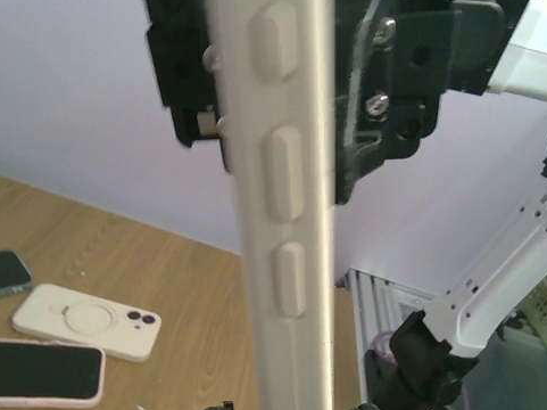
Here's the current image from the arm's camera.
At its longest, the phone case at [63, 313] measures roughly 151 mm.
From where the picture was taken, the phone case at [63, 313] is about 505 mm away.
